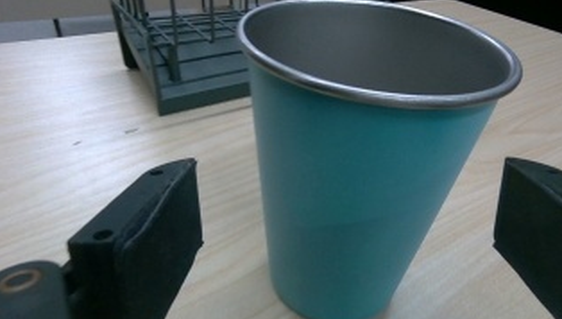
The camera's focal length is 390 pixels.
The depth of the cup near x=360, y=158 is 4.0 inches.
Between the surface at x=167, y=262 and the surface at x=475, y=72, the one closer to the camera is the surface at x=167, y=262.
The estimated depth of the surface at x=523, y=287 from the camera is 7.0 inches.
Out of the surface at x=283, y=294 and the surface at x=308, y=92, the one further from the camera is the surface at x=283, y=294.
